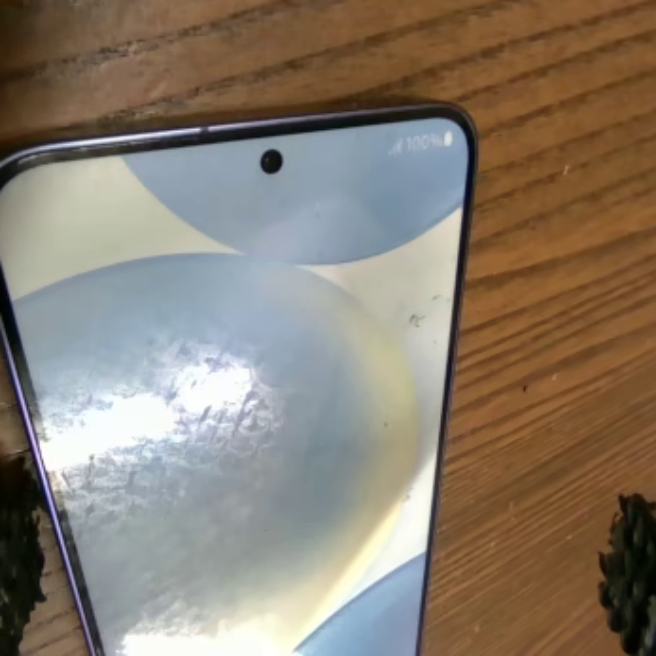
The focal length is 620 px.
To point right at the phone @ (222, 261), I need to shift 1cm to the left and 4cm up.
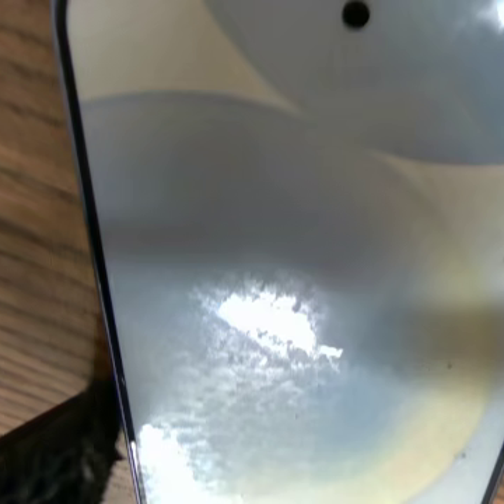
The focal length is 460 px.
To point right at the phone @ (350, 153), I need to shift 1cm to the right and 6cm up.
